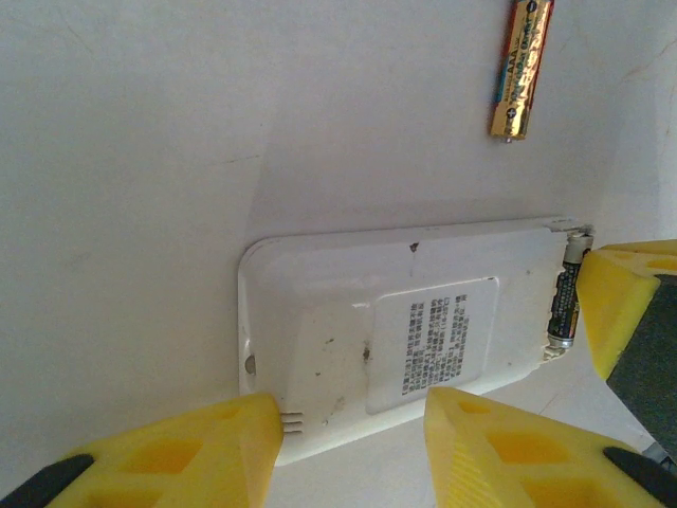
<question>With x increasing rightward, is the step dx from the image centre to the loose battery at (520, 69) positive?
(1) yes
(2) no</question>
<answer>1</answer>
<question>Which side of the loose battery at (520, 69), right or left, should a spoon go if it must sit between the loose battery at (520, 69) and the white remote control in the picture?
(1) left
(2) right</question>
<answer>1</answer>
